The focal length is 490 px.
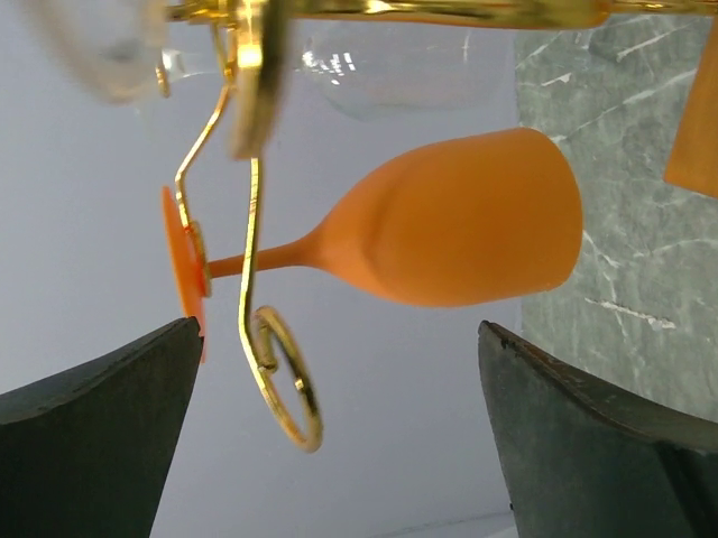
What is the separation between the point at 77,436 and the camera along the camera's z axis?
8.4cm

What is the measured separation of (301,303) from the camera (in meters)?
0.552

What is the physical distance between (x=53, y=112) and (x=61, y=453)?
0.503 meters

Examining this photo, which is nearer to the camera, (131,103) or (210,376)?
(131,103)

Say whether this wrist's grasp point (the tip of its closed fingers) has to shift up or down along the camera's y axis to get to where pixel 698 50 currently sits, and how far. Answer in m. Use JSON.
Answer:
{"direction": "up", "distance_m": 0.173}

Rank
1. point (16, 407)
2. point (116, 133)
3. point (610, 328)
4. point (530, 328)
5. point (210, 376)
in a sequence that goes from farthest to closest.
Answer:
point (530, 328)
point (210, 376)
point (116, 133)
point (610, 328)
point (16, 407)

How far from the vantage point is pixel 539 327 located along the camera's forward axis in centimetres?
56.9

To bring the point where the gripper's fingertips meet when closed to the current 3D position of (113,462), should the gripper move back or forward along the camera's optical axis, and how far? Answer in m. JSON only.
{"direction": "back", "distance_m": 0.053}

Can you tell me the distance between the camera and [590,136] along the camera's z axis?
45.7 cm

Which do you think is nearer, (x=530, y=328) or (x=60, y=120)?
(x=60, y=120)

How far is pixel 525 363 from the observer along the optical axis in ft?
0.351

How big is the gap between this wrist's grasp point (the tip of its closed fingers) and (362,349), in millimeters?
433

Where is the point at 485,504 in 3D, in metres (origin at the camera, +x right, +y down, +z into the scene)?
(0.169, 0.316, 0.643)

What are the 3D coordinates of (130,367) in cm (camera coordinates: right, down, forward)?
(-4.9, 2.1, 10.4)

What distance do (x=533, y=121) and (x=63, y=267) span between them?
1.732 feet

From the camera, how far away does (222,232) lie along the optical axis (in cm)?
52.4

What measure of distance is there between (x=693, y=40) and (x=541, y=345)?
0.340 m

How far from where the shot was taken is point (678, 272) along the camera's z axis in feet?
1.237

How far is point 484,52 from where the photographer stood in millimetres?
561

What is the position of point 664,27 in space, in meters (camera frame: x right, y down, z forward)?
(0.233, -0.184, 0.367)

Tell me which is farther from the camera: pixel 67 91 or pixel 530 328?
pixel 530 328

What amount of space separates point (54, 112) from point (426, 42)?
398 mm

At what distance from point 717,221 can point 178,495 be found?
1.923ft

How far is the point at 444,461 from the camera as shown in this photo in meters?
0.620

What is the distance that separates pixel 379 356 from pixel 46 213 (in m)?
0.390

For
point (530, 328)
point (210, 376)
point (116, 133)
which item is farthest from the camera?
point (530, 328)

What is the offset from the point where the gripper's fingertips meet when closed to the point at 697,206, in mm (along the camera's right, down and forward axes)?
(256, -64, 206)
